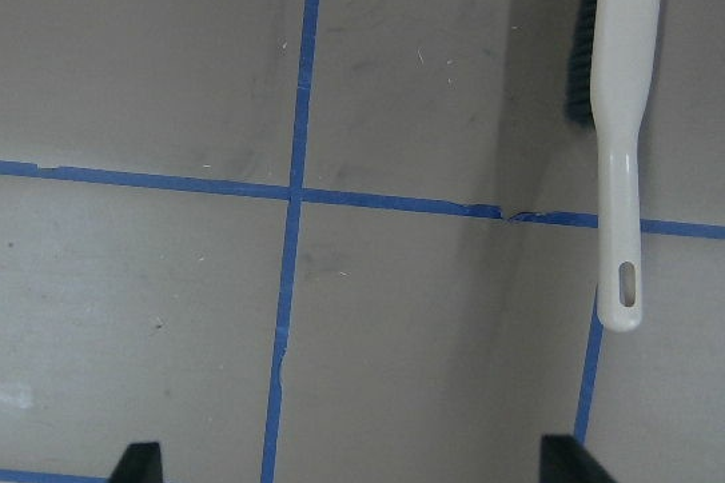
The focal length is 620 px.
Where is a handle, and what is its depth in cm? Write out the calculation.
Location: (620, 288)
Edges: (620, 134), (620, 331)
Apparent span = 331 − 134 = 197 px
True span ≈ 12.5 cm
Distance = focal length × true span / apparent span = 620 × 12.5 / 197 = 39.3 cm
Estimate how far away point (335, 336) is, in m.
0.470
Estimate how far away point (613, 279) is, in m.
0.376
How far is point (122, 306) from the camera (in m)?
0.465
